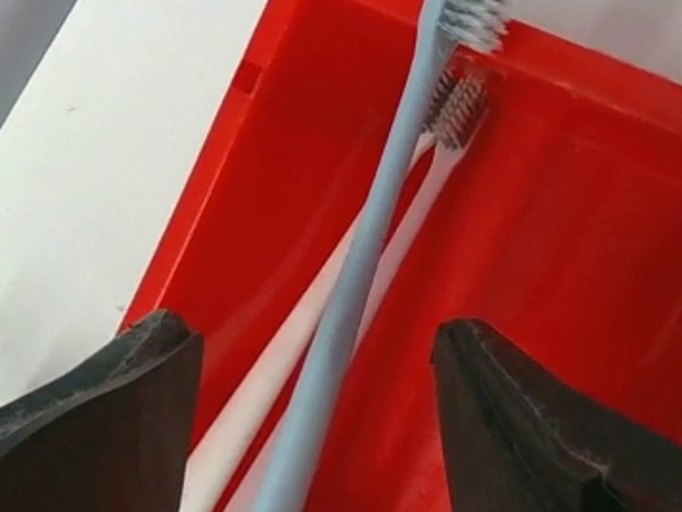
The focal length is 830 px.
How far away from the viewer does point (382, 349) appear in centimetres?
25.3

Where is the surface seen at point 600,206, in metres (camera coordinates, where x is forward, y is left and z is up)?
(0.225, -0.070, 0.014)

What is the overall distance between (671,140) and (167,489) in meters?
0.106

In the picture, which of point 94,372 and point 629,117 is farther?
point 629,117

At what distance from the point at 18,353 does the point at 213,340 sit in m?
0.152

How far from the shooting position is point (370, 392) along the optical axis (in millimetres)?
253

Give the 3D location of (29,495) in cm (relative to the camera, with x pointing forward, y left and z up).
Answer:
(7.1, 2.7, -2.0)

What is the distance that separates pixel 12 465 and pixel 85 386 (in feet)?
0.086

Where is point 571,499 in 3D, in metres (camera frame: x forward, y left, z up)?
(0.074, -0.020, -0.022)

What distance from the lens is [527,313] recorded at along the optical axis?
23.3 centimetres

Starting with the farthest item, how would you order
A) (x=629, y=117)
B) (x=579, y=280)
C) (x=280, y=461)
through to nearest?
(x=579, y=280) > (x=280, y=461) > (x=629, y=117)

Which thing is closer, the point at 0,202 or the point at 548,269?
the point at 548,269

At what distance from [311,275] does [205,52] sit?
4.24 inches

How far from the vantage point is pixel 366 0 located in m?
0.178

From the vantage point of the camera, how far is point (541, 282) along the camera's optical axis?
0.760 feet

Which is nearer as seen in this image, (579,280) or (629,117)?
(629,117)

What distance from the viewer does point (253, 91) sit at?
0.191 metres

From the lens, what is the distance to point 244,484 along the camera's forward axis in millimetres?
226

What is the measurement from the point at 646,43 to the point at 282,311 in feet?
0.412

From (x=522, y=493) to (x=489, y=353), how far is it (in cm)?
3.1

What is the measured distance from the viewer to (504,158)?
9.37 inches

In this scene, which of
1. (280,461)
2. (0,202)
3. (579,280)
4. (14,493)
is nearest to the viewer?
(14,493)

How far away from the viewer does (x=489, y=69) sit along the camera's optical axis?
0.173 m
